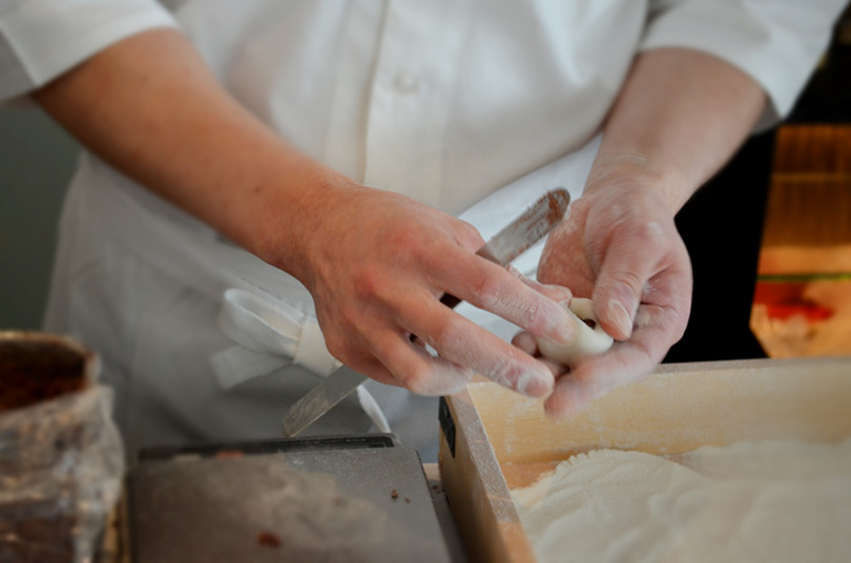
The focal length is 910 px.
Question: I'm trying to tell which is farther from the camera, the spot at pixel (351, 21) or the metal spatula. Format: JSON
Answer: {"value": "spot at pixel (351, 21)"}

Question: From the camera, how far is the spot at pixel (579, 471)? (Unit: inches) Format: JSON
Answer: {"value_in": 26.5}

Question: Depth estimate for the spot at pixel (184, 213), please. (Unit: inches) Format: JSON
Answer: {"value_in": 25.7}

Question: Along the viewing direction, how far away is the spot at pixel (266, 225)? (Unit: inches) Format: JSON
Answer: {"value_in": 22.5}

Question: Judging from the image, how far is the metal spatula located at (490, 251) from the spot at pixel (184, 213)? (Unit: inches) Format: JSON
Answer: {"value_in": 10.0}

